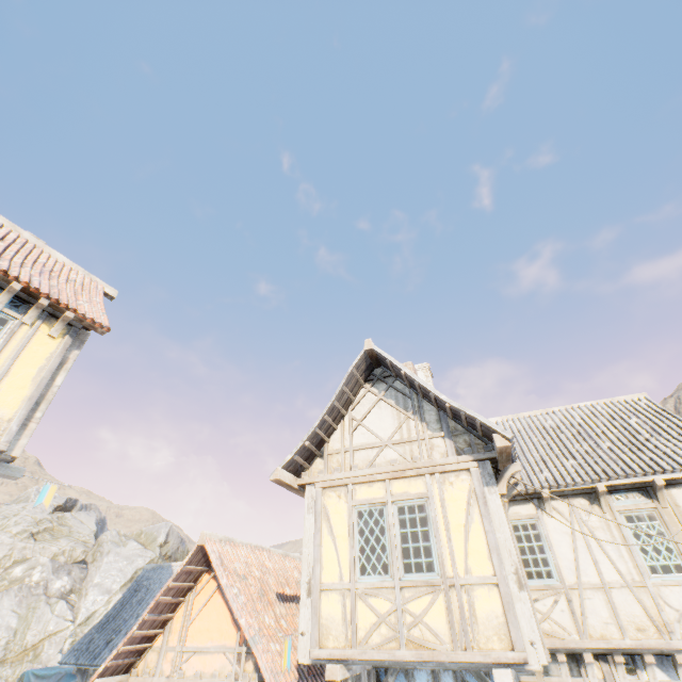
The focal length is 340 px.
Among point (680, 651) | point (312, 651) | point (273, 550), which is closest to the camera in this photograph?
point (312, 651)

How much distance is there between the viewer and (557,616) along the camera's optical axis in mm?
7406

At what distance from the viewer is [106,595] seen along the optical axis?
2909 cm

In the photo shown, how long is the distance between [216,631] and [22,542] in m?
37.2

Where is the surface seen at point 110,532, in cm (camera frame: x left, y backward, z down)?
(2395, -3541, 1986)

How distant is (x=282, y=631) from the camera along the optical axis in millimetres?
8492

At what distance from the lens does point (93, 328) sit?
7.96 m

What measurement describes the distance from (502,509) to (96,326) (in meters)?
9.45

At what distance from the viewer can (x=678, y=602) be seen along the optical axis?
6.89m

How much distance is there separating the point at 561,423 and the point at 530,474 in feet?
9.48

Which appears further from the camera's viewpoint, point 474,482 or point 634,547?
point 634,547

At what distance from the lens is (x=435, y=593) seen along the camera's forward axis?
234 inches

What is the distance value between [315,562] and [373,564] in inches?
47.4

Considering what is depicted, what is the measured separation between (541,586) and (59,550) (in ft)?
140

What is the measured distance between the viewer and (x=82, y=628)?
2689 centimetres

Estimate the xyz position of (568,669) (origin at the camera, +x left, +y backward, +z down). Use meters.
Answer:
(-4.87, -7.30, 7.04)

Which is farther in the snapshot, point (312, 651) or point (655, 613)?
point (655, 613)

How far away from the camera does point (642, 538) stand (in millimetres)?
7621

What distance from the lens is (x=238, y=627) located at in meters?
8.34

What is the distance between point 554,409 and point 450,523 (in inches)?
294

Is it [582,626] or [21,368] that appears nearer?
[21,368]

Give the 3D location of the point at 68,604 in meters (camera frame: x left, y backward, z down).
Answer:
(22.33, -27.97, 21.63)

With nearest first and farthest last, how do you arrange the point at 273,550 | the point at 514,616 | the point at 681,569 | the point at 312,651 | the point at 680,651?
the point at 514,616 < the point at 312,651 < the point at 680,651 < the point at 681,569 < the point at 273,550
